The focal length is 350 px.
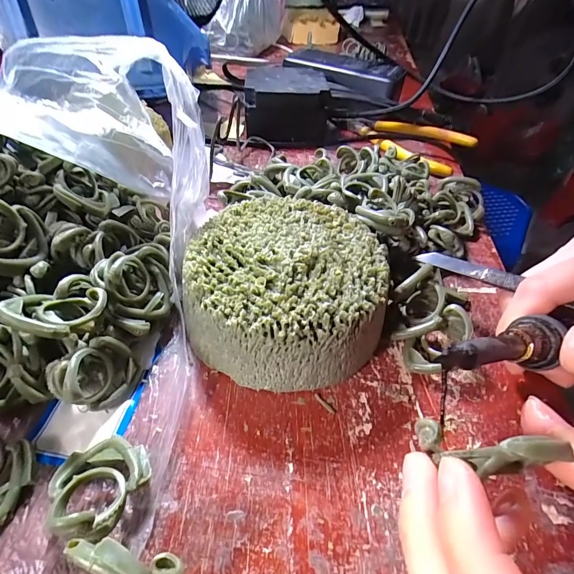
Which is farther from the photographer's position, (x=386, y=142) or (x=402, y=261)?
(x=386, y=142)

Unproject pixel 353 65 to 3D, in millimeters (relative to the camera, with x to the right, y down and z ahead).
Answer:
(70, -233, 372)

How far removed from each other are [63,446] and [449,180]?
28.8cm

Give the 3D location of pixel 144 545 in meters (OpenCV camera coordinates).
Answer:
(-0.051, 0.093, 0.126)

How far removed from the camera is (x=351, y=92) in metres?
0.35

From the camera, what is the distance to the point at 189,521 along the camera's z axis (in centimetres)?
13.2

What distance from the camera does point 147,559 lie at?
0.405 ft

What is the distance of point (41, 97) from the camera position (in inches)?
7.69

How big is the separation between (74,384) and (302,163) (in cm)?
26.1

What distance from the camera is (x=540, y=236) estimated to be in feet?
4.88

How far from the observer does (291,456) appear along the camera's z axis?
15.0 centimetres

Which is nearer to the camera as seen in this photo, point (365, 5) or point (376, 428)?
point (376, 428)

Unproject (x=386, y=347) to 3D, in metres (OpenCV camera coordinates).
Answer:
(0.054, 0.033, 0.192)

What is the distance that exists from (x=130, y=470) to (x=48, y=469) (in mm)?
37

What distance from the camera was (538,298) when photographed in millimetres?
155

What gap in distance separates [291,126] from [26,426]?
0.30 meters

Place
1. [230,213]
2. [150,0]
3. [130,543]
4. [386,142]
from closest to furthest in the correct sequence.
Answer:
1. [130,543]
2. [230,213]
3. [150,0]
4. [386,142]

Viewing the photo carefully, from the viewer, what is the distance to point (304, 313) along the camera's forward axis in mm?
149

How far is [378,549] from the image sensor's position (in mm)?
129

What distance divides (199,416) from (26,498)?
0.225ft

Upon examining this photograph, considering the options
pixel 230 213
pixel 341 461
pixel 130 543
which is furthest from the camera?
pixel 230 213

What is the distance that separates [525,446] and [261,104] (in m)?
0.32

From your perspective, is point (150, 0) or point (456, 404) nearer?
point (456, 404)
